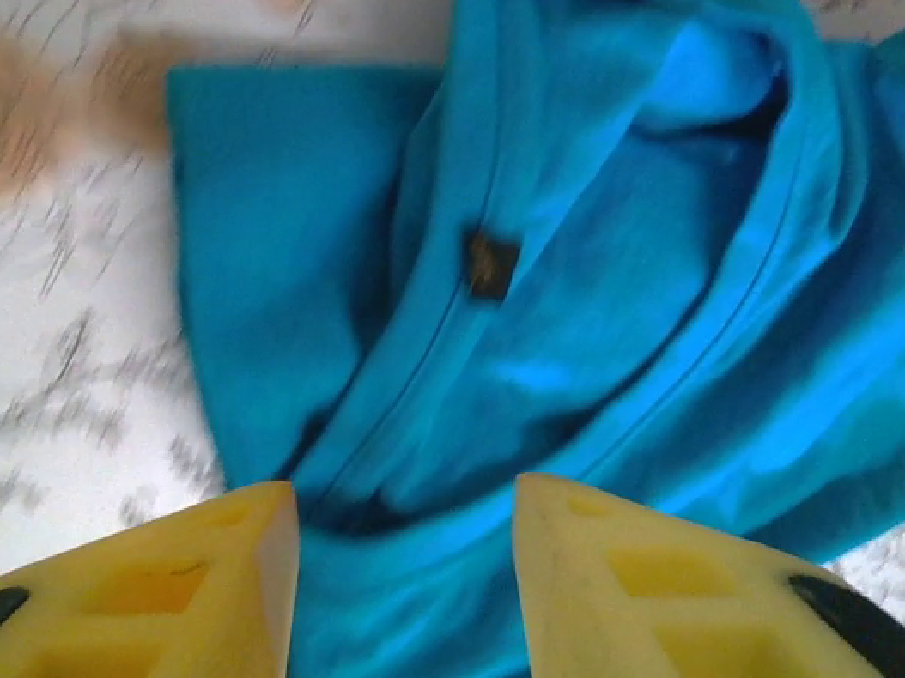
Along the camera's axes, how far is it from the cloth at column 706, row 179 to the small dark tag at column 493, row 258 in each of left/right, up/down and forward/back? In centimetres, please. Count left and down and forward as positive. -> 6.5, 2.3, -3.3
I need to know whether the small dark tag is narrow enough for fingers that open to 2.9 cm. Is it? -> Yes
